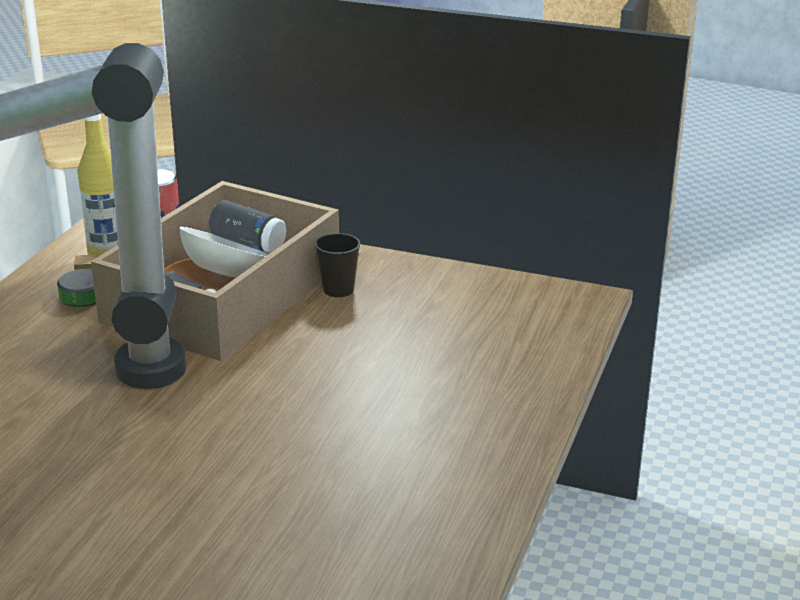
### Camera-to-jar near (247, 226) range?
about 234 cm

### From where this photo was taken, how far away is the cup near (338, 263)?
about 235 cm

### Distance of the spot at pixel (207, 197) from the lens?
about 249 cm

